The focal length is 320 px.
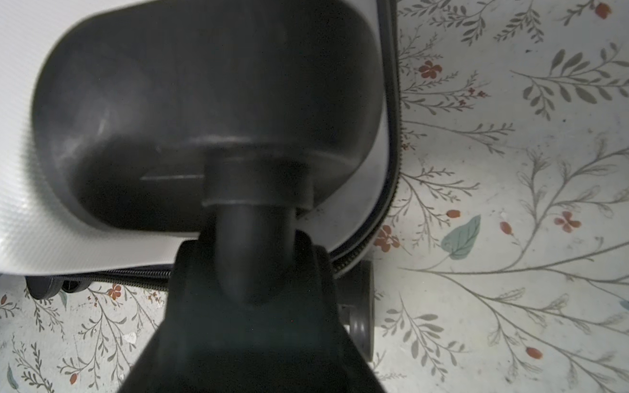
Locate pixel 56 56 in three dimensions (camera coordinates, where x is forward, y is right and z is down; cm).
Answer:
(5.9, -5.7, -2.9)

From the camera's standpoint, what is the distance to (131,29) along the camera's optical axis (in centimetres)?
5.7

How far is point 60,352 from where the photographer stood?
308mm

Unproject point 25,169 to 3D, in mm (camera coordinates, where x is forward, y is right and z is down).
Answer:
(62, -66, -5)

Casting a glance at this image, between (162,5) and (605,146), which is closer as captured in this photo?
(162,5)

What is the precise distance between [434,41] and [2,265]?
0.945 ft

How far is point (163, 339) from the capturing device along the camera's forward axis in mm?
69

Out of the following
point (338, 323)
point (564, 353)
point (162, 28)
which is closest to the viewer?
point (162, 28)

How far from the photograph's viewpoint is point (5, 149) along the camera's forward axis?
0.205 ft

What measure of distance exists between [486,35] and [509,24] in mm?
16

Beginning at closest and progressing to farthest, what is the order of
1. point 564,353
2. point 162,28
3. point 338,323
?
1. point 162,28
2. point 338,323
3. point 564,353

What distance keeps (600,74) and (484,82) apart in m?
0.064

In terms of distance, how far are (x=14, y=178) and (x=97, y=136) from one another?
2.6 centimetres

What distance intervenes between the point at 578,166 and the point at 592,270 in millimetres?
60

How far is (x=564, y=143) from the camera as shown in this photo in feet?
0.806

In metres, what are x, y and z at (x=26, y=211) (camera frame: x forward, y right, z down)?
(0.065, -0.067, 0.004)

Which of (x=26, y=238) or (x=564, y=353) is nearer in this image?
(x=26, y=238)

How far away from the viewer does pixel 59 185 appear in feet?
0.205

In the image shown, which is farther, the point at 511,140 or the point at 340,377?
the point at 511,140

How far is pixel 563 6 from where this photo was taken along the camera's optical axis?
249 millimetres

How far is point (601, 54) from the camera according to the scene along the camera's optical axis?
245 mm

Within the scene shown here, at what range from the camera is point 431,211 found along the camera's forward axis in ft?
0.843

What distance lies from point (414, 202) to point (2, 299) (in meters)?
0.451
